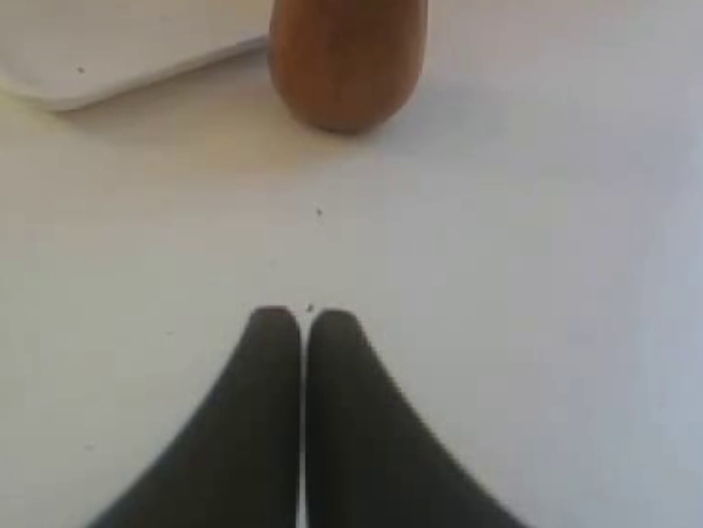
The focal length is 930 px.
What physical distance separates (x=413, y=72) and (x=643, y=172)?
0.118 meters

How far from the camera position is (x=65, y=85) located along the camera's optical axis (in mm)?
445

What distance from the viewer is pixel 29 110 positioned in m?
0.427

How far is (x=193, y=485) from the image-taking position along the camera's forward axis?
79 millimetres

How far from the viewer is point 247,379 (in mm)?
98

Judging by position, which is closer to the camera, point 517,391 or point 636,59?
point 517,391

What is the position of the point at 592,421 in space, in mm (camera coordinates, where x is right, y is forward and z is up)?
(81, 328, -52)

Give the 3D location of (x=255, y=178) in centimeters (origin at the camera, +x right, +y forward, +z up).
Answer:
(-4.2, 40.7, 3.8)

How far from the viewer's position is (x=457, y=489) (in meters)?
0.081

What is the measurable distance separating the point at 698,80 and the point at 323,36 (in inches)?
9.38

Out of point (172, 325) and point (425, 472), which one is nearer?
point (425, 472)

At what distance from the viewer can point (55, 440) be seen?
295 mm

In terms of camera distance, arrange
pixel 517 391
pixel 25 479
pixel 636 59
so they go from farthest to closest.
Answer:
pixel 636 59
pixel 517 391
pixel 25 479

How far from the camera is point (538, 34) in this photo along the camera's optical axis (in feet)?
1.778

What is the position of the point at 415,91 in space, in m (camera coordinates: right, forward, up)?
(0.034, 0.479, 0.090)

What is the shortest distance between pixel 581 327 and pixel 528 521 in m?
0.091

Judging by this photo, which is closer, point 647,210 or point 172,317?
point 172,317

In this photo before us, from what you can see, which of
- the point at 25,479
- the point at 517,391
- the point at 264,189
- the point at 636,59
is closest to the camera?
the point at 25,479

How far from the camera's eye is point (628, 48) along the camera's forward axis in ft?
1.776

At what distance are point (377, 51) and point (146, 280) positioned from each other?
14.2 cm

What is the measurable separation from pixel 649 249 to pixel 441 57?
17.0cm

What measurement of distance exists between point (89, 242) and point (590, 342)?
0.640ft

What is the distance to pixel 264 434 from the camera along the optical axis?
0.088 meters
